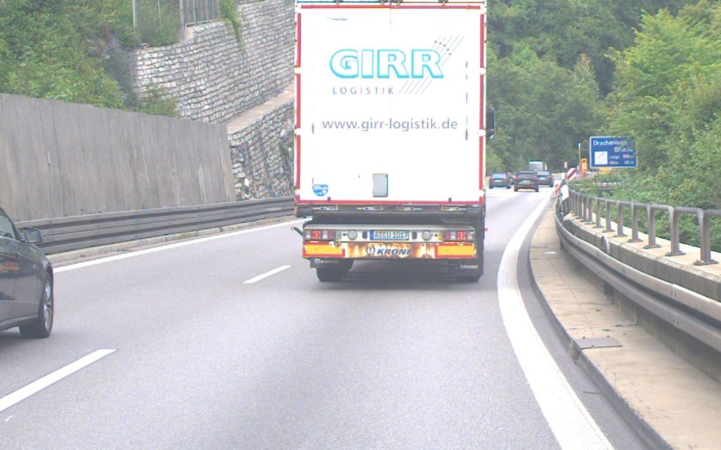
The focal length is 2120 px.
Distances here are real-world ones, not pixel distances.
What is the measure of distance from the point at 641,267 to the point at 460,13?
708 centimetres

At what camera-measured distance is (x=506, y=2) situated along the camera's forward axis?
27111 mm

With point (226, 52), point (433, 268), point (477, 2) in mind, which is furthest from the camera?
point (226, 52)

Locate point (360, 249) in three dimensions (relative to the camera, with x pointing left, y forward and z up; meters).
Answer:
(0.01, 27.57, -0.32)

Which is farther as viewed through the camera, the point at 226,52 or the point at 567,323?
the point at 226,52

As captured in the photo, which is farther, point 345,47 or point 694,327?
point 345,47

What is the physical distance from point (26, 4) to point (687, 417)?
40.6 metres

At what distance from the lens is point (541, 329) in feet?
71.1

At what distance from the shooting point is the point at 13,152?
37.1m

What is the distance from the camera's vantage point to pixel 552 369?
17.2 m

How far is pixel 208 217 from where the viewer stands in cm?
5287

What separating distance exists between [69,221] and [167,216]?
9313 mm

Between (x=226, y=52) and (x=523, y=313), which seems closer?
(x=523, y=313)

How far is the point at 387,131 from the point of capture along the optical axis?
2736 centimetres

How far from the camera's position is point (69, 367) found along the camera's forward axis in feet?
56.3

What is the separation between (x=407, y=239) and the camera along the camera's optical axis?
91.1 feet

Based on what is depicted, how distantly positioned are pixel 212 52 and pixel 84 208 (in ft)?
83.8

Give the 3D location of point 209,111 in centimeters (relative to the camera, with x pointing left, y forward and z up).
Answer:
(471, 6602, 350)

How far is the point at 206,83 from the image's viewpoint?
6612 centimetres

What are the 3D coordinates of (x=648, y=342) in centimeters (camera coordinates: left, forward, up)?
(-245, 1801, -99)

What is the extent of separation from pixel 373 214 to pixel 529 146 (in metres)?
2.19

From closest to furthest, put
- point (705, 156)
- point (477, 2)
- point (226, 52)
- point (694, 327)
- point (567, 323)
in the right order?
point (694, 327) → point (567, 323) → point (477, 2) → point (705, 156) → point (226, 52)

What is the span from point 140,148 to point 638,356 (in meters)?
32.6
